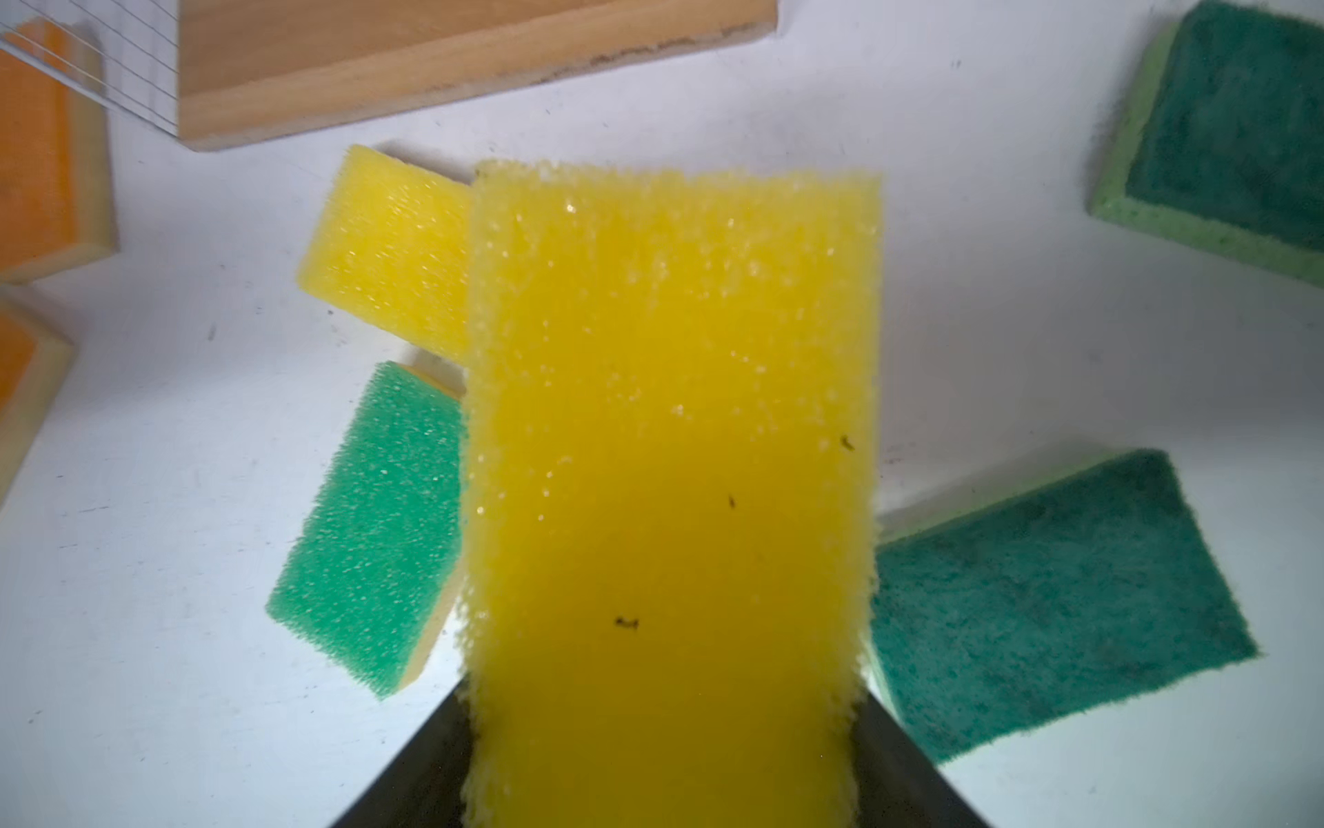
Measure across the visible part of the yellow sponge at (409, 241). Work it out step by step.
Real span ≈ 6.7 cm
Edges: (377, 325), (436, 175)
Apparent span = sqrt((436 - 377)^2 + (325 - 175)^2) = 161 px
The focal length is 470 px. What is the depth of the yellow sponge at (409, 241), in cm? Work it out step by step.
Distance = focal length * real span / apparent span = 470 * 6.7 / 161 = 19.6 cm
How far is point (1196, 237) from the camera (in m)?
0.172
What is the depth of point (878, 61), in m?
0.198
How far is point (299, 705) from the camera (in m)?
0.219
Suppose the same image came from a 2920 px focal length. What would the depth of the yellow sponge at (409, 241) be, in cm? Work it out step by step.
Distance = focal length * real span / apparent span = 2920 * 6.7 / 161 = 121.5 cm
